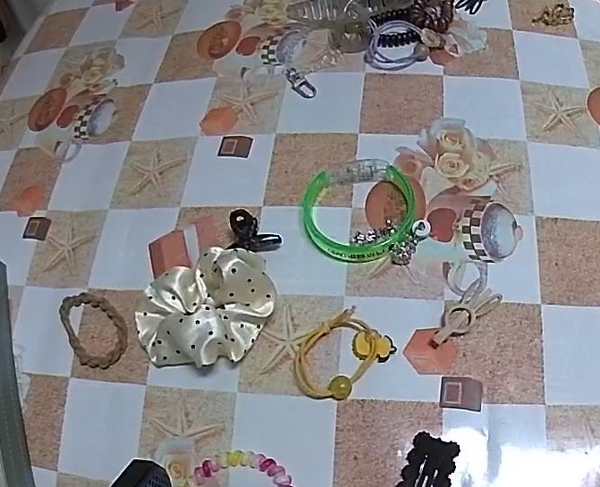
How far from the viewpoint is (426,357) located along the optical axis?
1.080 ft

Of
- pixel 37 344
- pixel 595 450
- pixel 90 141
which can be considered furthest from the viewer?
pixel 90 141

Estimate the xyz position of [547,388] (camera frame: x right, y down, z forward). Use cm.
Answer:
(15.2, 8.8, 30.6)

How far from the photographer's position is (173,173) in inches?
16.80

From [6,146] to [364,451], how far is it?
42.8cm

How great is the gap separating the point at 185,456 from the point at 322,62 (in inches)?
12.97

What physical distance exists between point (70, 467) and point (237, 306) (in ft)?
0.543

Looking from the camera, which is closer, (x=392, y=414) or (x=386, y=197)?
(x=392, y=414)

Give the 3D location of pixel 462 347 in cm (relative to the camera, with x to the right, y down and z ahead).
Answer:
(10.1, 6.4, 32.9)

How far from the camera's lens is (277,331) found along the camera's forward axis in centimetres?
35.3

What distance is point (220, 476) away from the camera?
0.316m

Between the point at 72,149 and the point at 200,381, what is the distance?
9.79 inches

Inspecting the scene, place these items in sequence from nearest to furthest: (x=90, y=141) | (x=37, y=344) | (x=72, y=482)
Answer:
(x=72, y=482) → (x=37, y=344) → (x=90, y=141)

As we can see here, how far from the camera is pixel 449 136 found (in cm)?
40.3

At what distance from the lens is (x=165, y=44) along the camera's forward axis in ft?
1.657

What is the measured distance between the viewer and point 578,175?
371 mm

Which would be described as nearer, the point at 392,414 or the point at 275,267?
the point at 392,414

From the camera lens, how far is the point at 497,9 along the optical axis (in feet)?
1.531

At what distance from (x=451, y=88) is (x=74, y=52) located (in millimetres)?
382

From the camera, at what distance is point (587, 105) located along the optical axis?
1.314 ft

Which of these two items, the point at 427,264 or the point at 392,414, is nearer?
the point at 392,414

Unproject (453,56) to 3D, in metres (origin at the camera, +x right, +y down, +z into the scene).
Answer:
(0.126, -0.164, 0.443)

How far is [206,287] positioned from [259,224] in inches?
2.61
